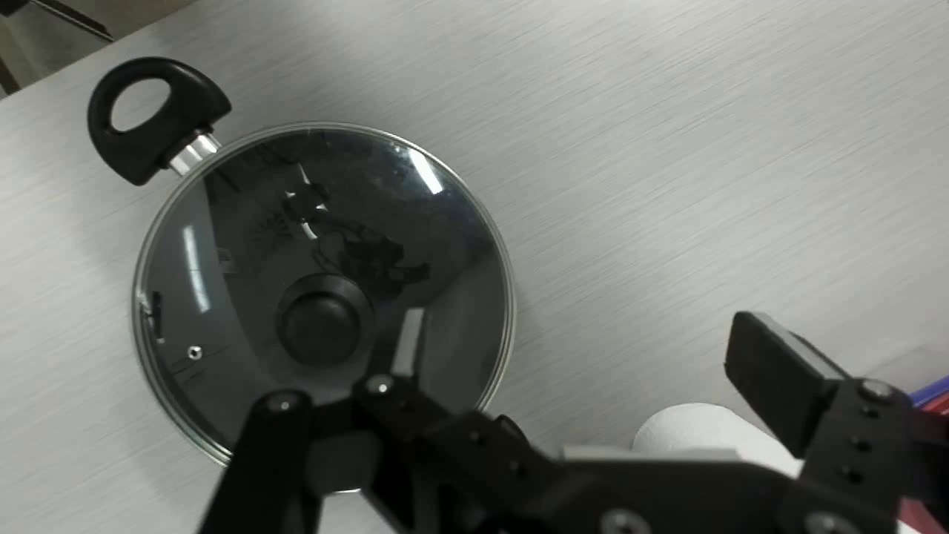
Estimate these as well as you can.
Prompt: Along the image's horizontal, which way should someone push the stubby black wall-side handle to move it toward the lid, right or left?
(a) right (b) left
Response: (a) right

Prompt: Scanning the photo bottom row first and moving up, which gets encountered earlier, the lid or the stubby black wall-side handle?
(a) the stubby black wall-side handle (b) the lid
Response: (b) the lid

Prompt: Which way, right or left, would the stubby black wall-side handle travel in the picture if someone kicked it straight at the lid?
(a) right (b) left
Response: (a) right

